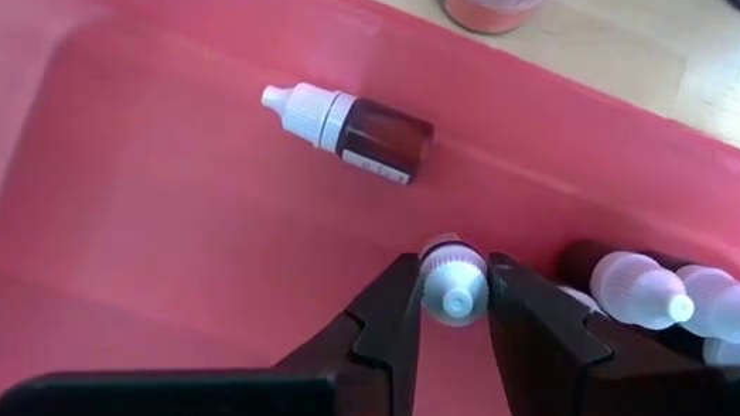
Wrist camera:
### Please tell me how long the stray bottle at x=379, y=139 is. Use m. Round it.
0.05

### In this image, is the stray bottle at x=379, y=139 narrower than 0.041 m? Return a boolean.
true

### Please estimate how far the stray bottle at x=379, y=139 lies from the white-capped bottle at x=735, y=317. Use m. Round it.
0.10

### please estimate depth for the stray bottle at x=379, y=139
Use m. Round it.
0.13

